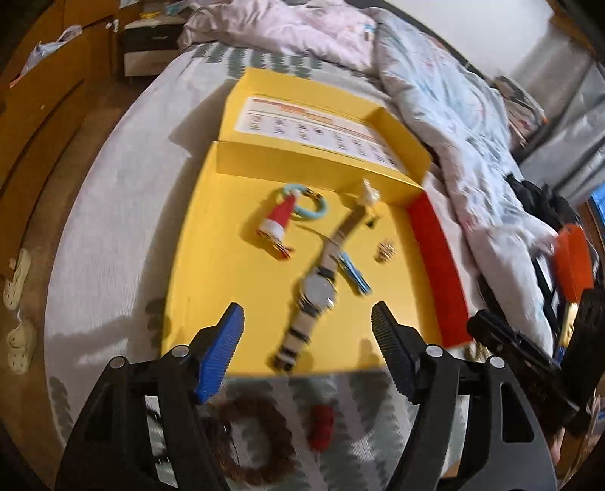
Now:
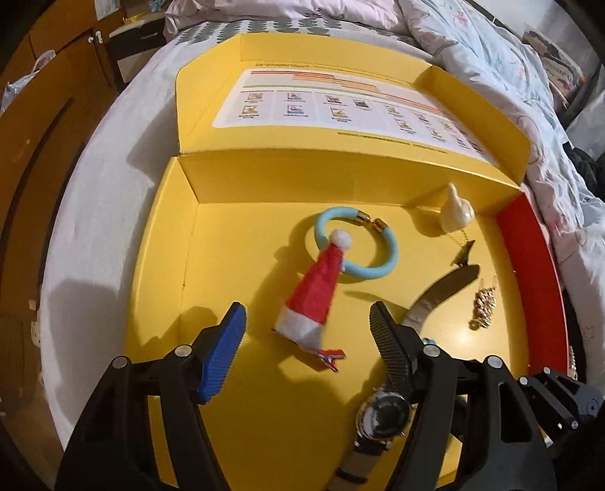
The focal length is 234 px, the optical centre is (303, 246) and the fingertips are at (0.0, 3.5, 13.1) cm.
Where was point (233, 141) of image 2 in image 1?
[247, 140]
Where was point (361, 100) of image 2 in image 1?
[318, 128]
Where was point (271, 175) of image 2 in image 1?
[262, 162]
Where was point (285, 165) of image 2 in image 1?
[271, 157]
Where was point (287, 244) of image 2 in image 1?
[266, 199]
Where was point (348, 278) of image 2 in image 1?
[297, 216]
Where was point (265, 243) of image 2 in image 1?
[253, 197]
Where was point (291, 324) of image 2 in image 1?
[268, 224]
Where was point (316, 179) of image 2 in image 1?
[286, 168]
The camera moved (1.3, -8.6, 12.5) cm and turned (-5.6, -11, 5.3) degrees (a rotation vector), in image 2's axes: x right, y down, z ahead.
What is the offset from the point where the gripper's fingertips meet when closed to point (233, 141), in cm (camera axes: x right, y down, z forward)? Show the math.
Same point in image 1: (247, 140)
Lens distortion: too large to triangulate
Depth: about 13.5 cm
Right of the camera: about -4.5 cm
Down from the camera: about -6.7 cm
Offset = (right, down, depth) - fingertips = (-4.5, -6.7, 13.5) - (0.0, 3.5, 13.1) = (-4.5, -10.2, 0.4) cm
If I closed now, would that point be between the fingertips? no
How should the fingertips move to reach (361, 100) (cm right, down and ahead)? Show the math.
Same point in image 1: (318, 128)
Lens distortion: too large to triangulate
Depth: about 19.3 cm
Right of the camera: about 5.6 cm
Down from the camera: about -14.3 cm
Offset = (right, down, depth) - fingertips = (5.6, -14.3, 19.3) - (0.0, 3.5, 13.1) = (5.6, -17.8, 6.2) cm
If I closed now, would that point be between the fingertips? no
